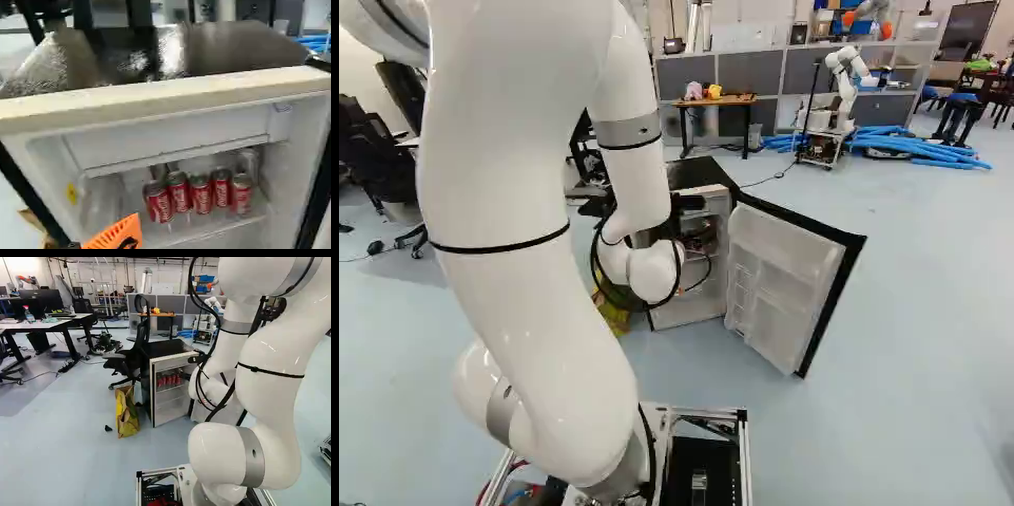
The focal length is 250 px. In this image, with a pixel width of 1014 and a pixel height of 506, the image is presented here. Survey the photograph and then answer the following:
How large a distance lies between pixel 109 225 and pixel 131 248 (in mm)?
410

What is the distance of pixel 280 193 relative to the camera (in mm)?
540

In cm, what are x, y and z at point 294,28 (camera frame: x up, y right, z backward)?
(114.8, 151.5, -287.3)

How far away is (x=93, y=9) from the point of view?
77.6 cm

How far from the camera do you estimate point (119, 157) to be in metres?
0.44

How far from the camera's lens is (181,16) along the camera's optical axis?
11.033 ft

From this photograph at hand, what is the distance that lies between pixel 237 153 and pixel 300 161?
0.623 ft

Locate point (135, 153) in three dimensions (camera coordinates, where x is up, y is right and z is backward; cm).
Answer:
(-5.0, -4.8, -44.2)

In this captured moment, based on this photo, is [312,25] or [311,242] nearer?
[311,242]

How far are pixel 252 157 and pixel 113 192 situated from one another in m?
0.35

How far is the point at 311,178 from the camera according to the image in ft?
1.34

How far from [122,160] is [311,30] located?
10.497ft

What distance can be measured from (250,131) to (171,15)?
3.23 metres

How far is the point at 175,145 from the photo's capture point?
444 millimetres

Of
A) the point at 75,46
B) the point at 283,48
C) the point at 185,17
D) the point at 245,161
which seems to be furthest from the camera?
the point at 185,17

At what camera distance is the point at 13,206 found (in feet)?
4.51

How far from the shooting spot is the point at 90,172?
452mm

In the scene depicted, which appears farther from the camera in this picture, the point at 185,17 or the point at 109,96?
the point at 185,17

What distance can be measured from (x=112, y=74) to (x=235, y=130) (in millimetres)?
213

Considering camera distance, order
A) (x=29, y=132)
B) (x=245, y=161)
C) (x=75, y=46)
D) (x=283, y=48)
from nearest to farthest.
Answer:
(x=29, y=132) < (x=283, y=48) < (x=75, y=46) < (x=245, y=161)

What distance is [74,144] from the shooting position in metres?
0.41

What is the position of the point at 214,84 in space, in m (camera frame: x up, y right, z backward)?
(0.050, 0.062, -0.322)

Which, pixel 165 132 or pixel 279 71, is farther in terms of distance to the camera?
pixel 165 132
